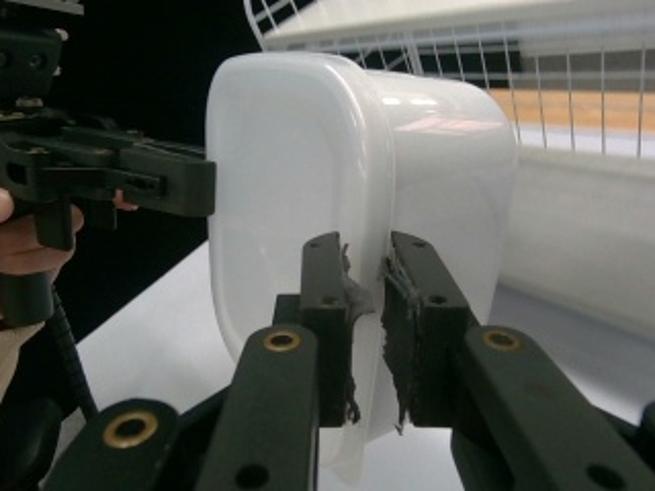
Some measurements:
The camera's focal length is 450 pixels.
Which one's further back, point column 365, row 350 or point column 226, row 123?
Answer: point column 226, row 123
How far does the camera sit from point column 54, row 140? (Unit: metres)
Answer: 0.191
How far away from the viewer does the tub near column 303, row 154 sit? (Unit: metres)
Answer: 0.148
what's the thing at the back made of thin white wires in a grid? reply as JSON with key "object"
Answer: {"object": "wire basket or rack"}
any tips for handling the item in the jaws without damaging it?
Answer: grip gently, don't crush the rim
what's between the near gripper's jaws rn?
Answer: rim of a white plastic tub
